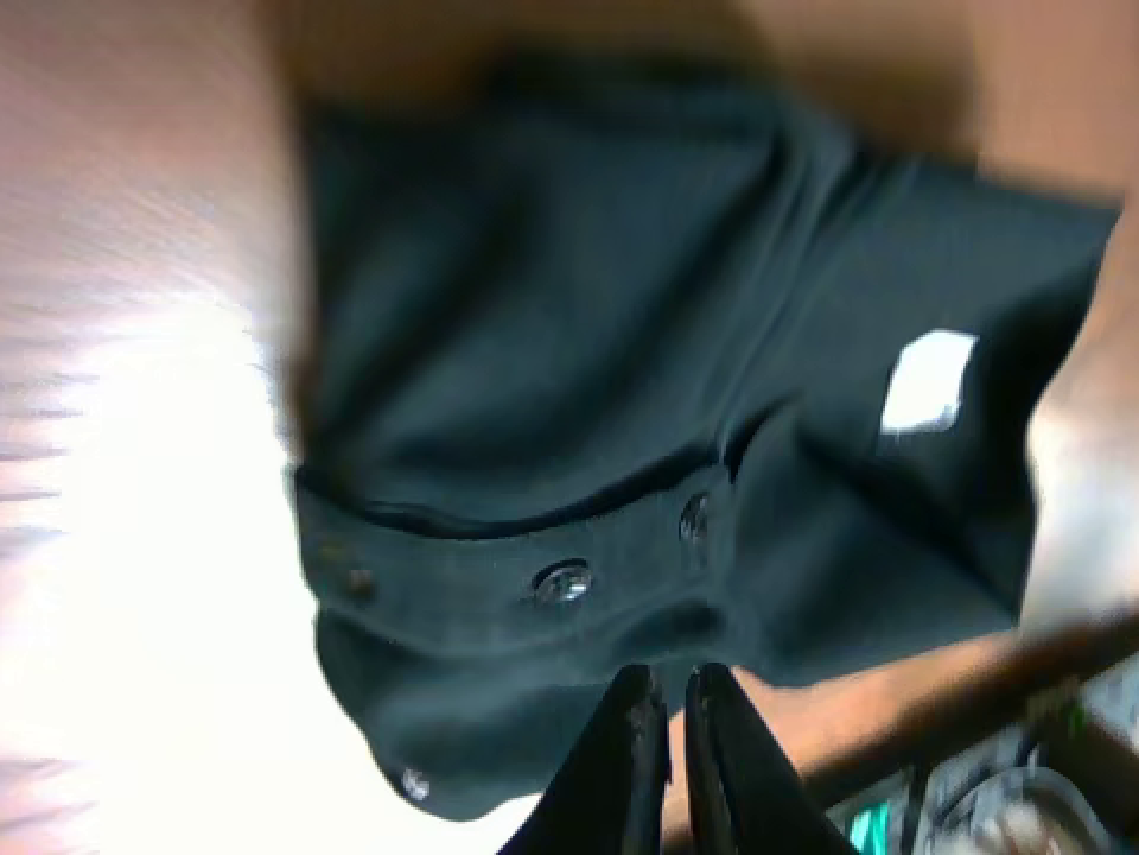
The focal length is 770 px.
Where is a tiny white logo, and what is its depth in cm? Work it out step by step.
Pixel: (924, 402)
Edges: (915, 431), (940, 330)
Size in the image = sqrt((940 - 915)^2 + (431 - 330)^2) = 104 px
Actual size: about 3.7 cm
Distance from the camera = focal length * actual size / size in the image = 770 * 3.7 / 104 = 27.4 cm
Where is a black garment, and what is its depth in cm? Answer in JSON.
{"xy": [634, 269], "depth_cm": 18.5}
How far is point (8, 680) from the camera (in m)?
0.179
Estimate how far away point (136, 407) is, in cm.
17.3
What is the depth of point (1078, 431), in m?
0.383
